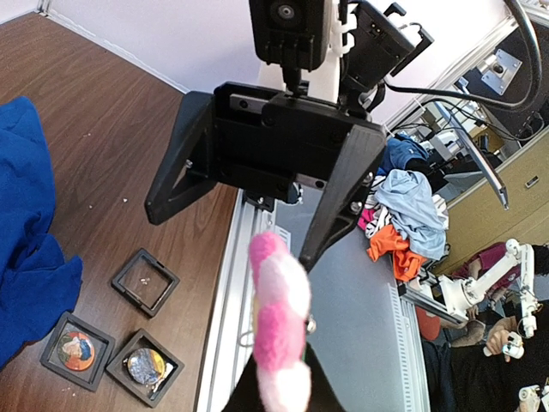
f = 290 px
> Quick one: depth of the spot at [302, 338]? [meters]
The spot at [302, 338] sits about 0.062 meters away.
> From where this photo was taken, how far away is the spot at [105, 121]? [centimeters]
Somewhere near 44.7 centimeters.
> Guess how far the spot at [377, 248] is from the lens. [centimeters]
Its depth is about 75.6 centimeters.
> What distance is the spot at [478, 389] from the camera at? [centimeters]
It's 64.4 centimeters away.
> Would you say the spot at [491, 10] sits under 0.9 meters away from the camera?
Yes
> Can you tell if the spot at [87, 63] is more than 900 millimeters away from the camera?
No
